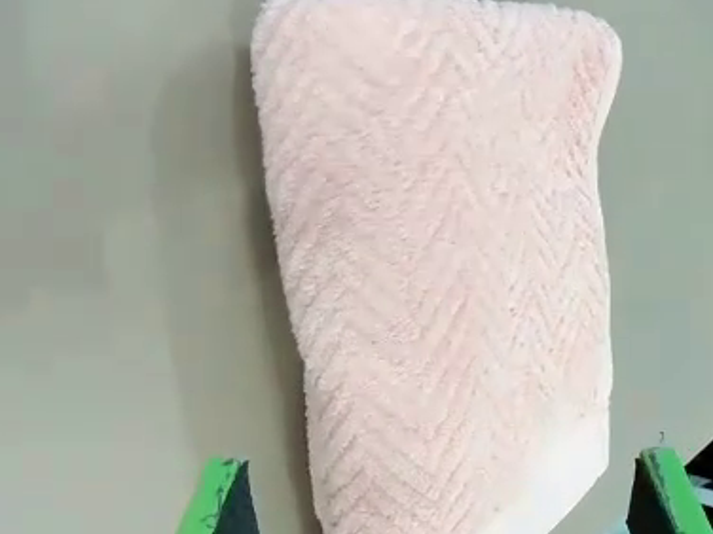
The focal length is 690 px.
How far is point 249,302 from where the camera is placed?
27.0 cm

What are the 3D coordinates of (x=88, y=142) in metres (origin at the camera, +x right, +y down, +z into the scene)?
(-0.092, -0.042, 0.221)

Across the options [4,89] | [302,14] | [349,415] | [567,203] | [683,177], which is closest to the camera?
[4,89]

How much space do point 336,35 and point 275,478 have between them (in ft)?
0.59

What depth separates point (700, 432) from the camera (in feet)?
2.01

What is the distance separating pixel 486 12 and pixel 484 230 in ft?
0.28

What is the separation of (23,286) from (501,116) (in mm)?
189

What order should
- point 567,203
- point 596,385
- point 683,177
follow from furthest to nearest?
1. point 683,177
2. point 596,385
3. point 567,203

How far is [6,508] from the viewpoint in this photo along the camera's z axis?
0.21 metres

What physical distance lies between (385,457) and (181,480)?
0.266 feet

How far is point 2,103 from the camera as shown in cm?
20.0

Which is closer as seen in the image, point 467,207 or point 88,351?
point 88,351

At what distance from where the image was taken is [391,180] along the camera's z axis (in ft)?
0.78

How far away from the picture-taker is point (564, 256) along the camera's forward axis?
0.30 metres

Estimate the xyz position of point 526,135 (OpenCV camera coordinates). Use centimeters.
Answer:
(7.0, -5.5, 27.7)

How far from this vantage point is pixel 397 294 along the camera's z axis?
0.801 ft

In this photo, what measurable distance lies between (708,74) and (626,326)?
0.868 feet

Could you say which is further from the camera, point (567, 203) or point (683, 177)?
point (683, 177)

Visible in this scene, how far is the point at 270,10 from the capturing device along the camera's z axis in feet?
0.74

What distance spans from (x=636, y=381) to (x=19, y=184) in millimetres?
455

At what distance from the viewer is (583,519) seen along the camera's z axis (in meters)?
0.47

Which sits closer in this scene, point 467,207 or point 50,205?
point 50,205

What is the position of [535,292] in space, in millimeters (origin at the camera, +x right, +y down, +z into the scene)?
(77, 11, 288)
